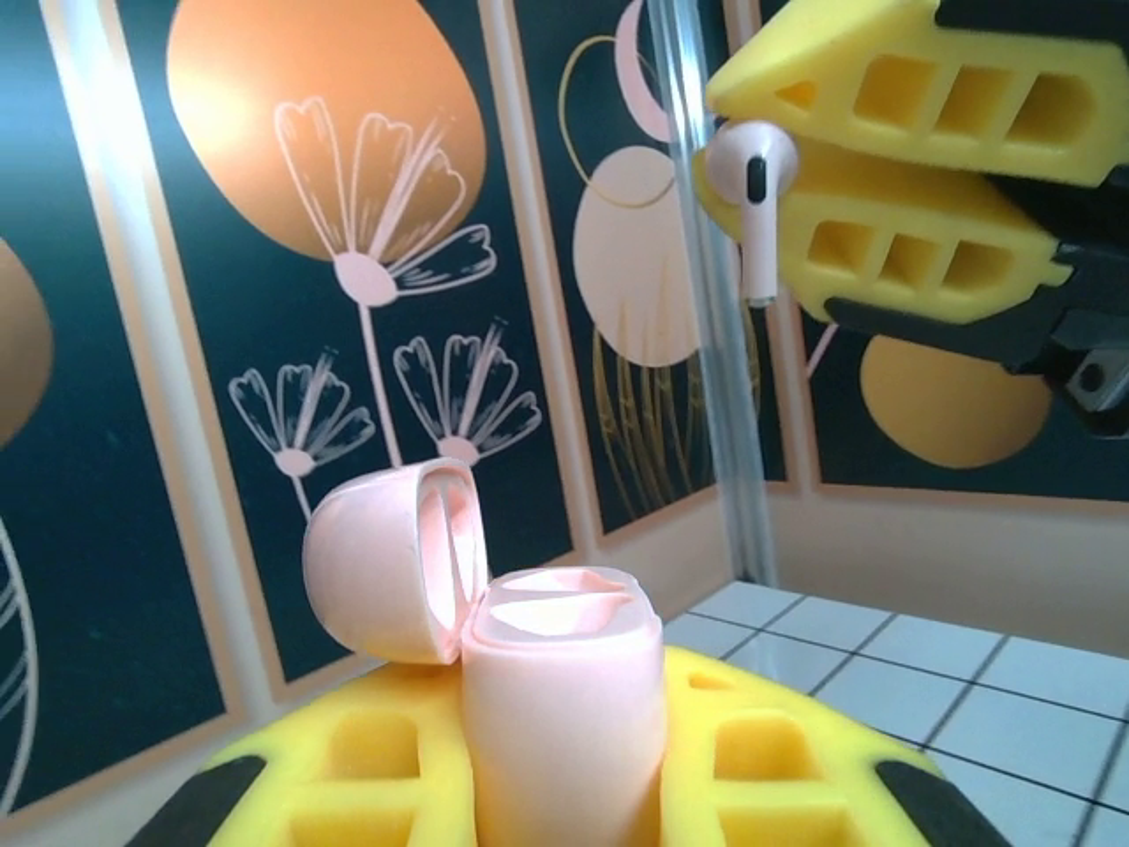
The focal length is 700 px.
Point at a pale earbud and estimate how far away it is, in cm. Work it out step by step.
Position in the image: (750, 157)
Opposite edges: (751, 122), (751, 302)
Span in the image = 302 - 122 = 180 px
Real span ≈ 3.0 cm
Depth = focal length × real span / span in the image = 700 × 3.0 / 180 = 11.7 cm
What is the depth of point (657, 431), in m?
0.814
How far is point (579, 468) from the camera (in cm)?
73.3
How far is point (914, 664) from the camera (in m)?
0.611
